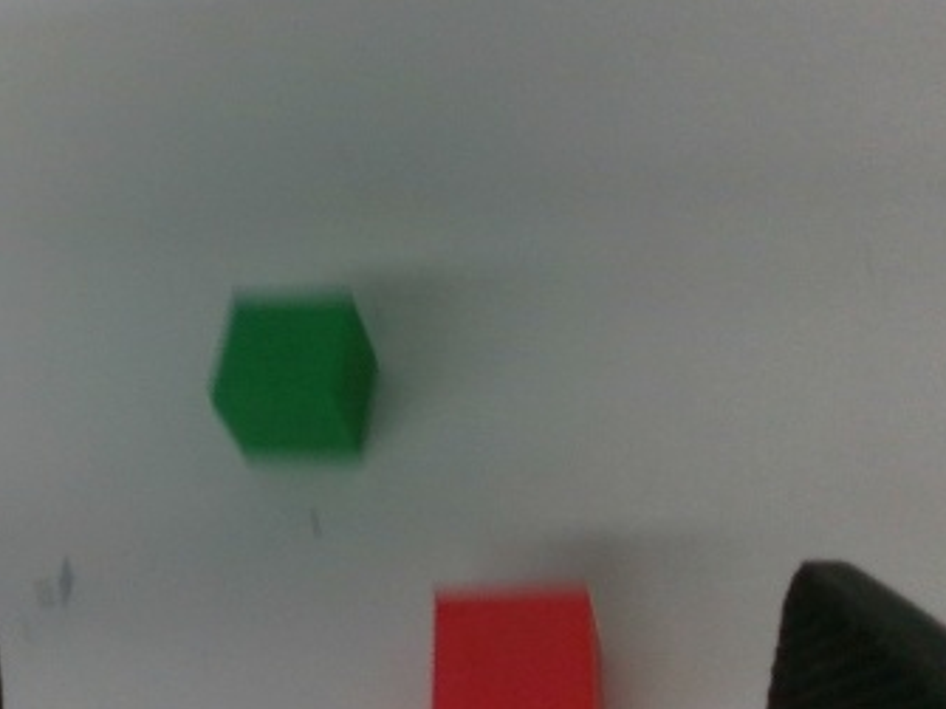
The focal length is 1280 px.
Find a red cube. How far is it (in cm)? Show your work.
Location: (521, 684)
Endpoints: (434, 689), (603, 682)
Apparent size = sqrt((603 - 434)**2 + (689 - 682)**2) = 169 px
Real size ~ 5.2 cm
Distance = focal length * real size / apparent size = 1280 * 5.2 / 169 = 39.4 cm
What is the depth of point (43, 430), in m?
0.556
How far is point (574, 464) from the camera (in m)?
0.487
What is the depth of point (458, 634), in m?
0.409
